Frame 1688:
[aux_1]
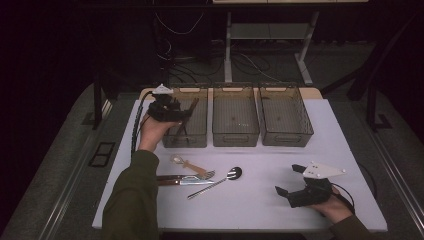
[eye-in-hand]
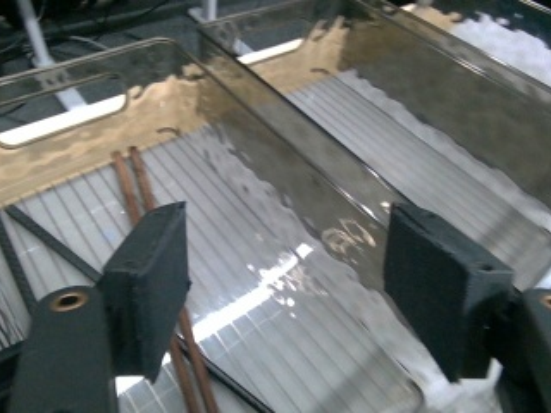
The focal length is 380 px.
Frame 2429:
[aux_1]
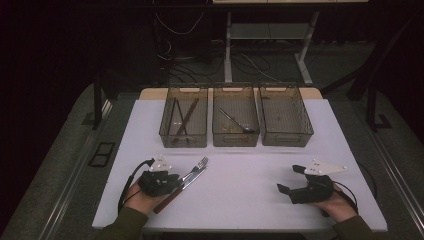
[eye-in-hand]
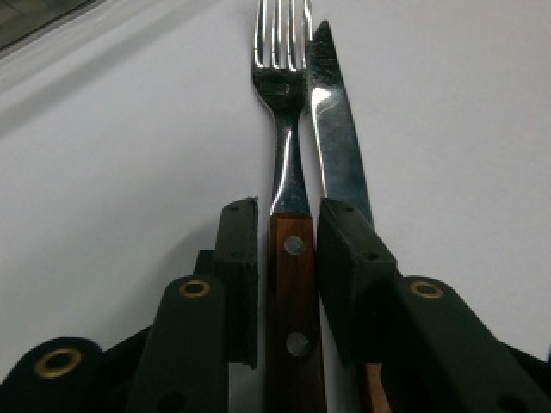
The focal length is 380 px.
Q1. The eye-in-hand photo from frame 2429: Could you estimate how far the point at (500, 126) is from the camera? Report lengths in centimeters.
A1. 14.7

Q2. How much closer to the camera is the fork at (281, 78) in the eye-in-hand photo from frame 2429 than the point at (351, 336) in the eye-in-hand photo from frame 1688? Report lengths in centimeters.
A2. 7.1

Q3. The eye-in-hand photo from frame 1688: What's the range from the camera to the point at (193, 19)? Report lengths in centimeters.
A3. 172.4

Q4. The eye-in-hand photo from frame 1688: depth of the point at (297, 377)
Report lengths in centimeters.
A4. 19.5

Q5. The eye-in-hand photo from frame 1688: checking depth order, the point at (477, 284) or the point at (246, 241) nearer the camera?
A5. point at (477, 284)

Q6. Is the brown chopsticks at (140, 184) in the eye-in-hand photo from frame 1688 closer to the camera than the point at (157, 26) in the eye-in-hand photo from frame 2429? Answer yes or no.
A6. no

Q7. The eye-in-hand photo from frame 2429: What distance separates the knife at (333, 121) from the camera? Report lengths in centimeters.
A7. 13.6

